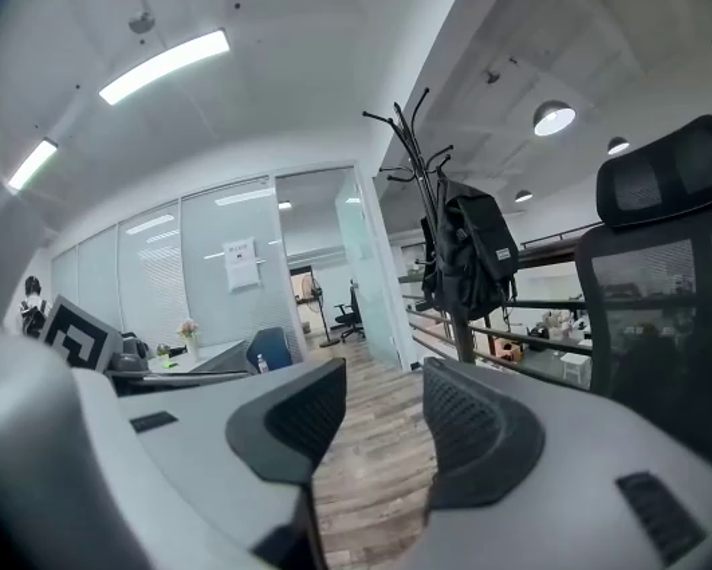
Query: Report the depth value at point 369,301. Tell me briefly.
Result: Looks like 244 centimeters.
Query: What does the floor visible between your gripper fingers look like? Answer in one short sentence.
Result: It has a wood-plank pattern in mixed brown and greyish tones.
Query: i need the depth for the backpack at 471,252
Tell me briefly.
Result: Roughly 47 centimeters.
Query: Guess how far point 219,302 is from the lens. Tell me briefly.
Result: Around 188 centimeters.
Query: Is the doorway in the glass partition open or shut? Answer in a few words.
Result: It is open.
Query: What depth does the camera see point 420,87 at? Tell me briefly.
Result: I'd estimate 87 centimeters.
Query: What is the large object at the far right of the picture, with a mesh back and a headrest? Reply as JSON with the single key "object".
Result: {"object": "office chair"}
